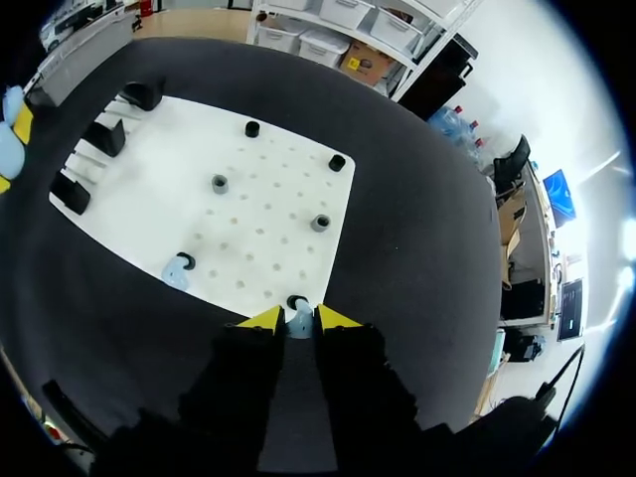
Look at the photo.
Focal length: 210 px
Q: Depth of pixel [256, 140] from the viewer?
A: 16.7 cm
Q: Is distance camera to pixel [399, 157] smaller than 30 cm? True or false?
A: True
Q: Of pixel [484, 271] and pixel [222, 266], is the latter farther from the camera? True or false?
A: False
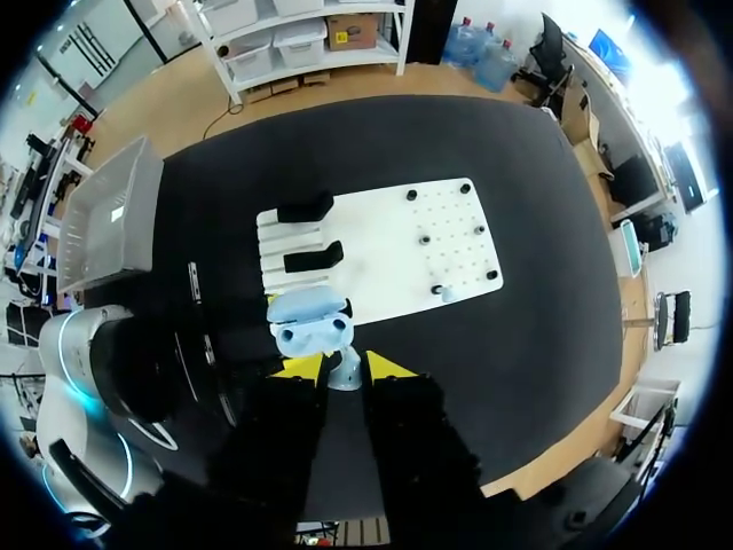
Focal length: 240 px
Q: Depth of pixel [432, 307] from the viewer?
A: 27.4 cm
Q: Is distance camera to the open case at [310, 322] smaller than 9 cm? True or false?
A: False
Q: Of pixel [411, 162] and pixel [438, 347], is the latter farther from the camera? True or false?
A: False
